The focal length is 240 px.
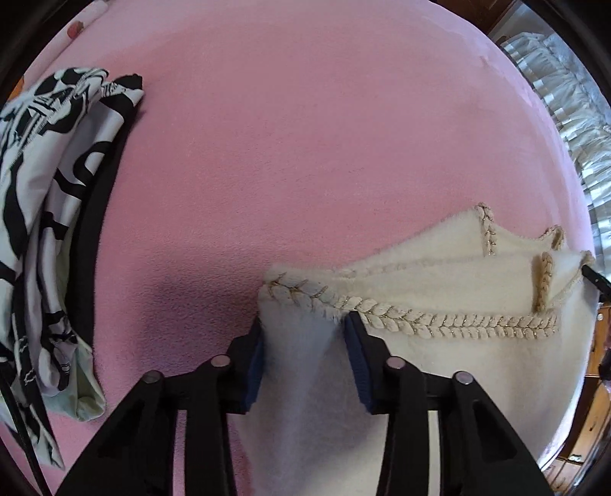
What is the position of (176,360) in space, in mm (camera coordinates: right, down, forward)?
(-75, 60, 115)

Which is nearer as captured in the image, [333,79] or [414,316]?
[414,316]

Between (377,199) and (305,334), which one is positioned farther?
(377,199)

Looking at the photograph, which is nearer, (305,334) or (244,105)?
(305,334)

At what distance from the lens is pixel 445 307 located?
0.126 metres

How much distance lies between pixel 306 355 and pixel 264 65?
0.235m

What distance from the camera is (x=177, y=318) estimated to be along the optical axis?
4.71 inches

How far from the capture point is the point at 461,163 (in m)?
0.168

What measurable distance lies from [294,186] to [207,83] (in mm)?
133

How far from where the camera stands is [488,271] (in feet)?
0.454

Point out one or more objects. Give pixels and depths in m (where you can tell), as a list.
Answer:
- fluffy cream garment (458,363): 0.120 m
- pink bed cover (306,134): 0.149 m
- crumpled black-and-white patterned garment (50,229)

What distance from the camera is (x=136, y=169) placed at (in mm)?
129

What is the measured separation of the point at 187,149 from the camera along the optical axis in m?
0.136

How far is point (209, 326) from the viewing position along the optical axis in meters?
0.122

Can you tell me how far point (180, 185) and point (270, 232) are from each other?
0.225 feet

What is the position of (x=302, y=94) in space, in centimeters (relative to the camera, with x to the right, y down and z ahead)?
(-0.1, -13.3, 15.7)

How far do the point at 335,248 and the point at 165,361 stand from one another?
12.4 cm

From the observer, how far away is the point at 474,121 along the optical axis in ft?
0.624
